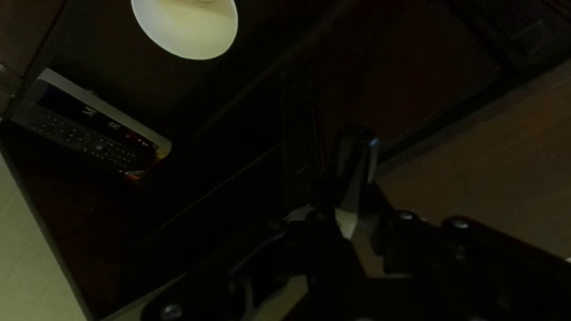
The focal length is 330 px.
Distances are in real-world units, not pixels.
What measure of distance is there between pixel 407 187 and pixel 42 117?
45.3 centimetres

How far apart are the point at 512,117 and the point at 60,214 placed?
55.6 cm

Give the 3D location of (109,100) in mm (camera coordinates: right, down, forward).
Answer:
(-261, -90, 478)

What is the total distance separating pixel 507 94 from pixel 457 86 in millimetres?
35

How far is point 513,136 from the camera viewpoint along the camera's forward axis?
212 mm

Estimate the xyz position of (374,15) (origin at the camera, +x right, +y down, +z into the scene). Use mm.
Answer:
(91, -154, 343)

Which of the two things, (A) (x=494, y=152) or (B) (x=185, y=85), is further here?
(B) (x=185, y=85)

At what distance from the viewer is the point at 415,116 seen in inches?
9.36

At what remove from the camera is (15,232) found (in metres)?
0.787

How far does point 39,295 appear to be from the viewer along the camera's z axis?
0.758 metres

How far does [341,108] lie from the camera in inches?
12.45

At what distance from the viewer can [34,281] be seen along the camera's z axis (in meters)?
0.766

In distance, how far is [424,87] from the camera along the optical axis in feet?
0.801

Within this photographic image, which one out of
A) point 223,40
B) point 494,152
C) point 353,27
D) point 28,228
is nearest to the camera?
point 494,152

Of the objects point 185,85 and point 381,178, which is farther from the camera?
point 185,85

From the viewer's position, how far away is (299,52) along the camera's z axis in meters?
0.425

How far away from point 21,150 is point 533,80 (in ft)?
2.014

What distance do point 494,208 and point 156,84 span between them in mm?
431

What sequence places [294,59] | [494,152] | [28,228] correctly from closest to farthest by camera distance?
[494,152]
[294,59]
[28,228]

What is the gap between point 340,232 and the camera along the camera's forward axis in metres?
0.116

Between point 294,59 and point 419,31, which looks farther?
point 294,59

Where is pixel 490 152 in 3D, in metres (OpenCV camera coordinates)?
(0.137, -0.007, 0.222)

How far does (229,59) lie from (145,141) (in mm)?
183
